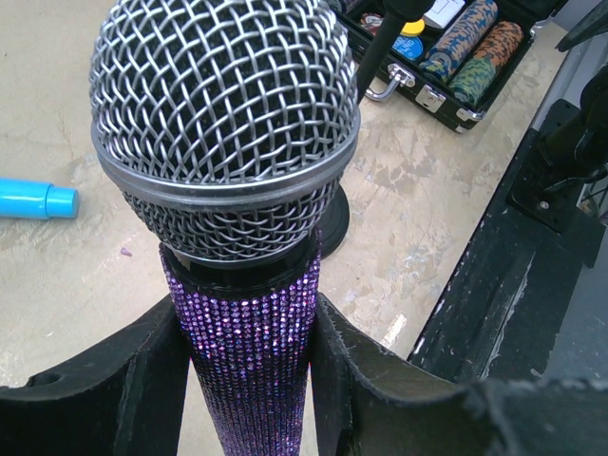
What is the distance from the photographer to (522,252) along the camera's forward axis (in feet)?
1.458

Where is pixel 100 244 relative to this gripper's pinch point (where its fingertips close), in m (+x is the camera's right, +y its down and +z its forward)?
(-0.159, -0.011, 0.196)

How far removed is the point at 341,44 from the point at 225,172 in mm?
32

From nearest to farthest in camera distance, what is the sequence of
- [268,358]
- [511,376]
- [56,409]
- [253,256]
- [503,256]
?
[56,409]
[253,256]
[268,358]
[511,376]
[503,256]

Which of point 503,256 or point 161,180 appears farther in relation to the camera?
point 503,256

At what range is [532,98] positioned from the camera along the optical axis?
1.856 ft

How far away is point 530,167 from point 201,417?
1.452ft

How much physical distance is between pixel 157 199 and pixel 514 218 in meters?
0.473

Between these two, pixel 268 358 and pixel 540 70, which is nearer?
pixel 268 358

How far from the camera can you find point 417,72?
18.64 inches

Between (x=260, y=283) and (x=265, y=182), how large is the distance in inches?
1.25

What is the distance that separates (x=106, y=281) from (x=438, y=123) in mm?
406

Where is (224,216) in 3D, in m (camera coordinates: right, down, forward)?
(-0.013, -0.002, 0.067)

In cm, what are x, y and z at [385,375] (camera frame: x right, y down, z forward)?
(1.5, 2.8, 7.7)

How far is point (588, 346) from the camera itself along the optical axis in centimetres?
41.6

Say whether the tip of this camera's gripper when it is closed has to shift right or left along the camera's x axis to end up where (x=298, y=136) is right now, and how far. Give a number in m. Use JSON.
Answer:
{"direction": "right", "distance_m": 0.019}

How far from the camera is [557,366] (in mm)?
398

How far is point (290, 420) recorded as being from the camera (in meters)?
0.143

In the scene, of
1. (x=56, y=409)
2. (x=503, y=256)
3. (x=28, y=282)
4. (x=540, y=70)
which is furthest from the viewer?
(x=540, y=70)

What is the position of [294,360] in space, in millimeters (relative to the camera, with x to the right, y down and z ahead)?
(-3, 38, 116)

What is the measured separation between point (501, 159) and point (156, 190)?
51.6 cm

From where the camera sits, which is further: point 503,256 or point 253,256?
point 503,256

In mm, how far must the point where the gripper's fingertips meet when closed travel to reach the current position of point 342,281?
247

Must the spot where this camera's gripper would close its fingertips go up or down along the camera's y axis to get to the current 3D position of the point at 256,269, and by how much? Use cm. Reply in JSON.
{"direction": "up", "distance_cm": 1.7}

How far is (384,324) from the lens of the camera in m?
0.380

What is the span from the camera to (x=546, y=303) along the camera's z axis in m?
0.424

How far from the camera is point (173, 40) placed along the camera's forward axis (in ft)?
0.192
